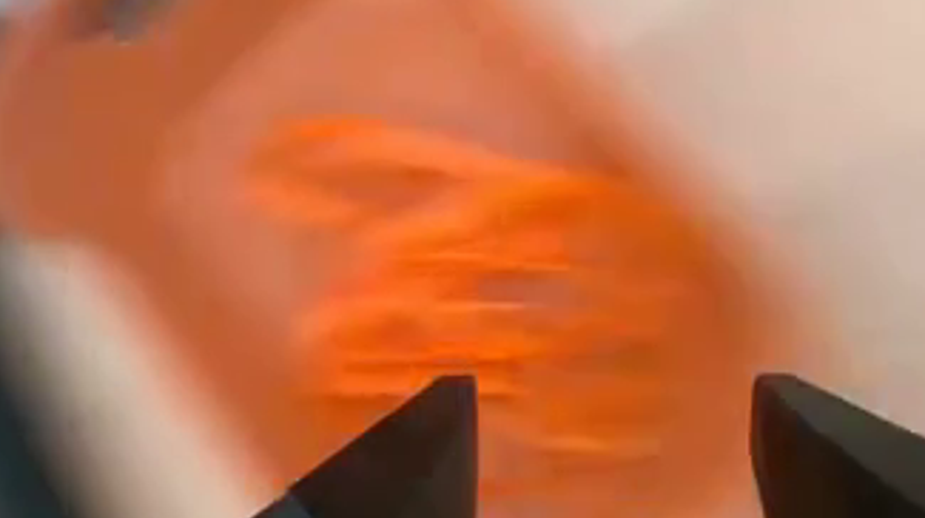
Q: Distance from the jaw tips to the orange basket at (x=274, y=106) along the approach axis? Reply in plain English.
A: That'd be 12.0 centimetres.
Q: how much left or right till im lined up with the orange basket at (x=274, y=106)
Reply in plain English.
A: 7.1 centimetres left to line up with the orange basket at (x=274, y=106).
